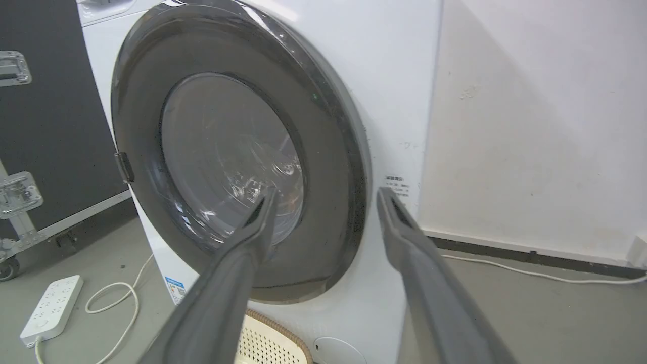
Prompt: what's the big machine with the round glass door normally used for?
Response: it's normally used for washing clothes.

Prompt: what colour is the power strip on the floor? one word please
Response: white

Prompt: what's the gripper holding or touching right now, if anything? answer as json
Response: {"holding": null, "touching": null}

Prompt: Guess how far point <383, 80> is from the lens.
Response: 10.8 inches

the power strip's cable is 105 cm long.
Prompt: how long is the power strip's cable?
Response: the power strip's cable is 105 cm long.

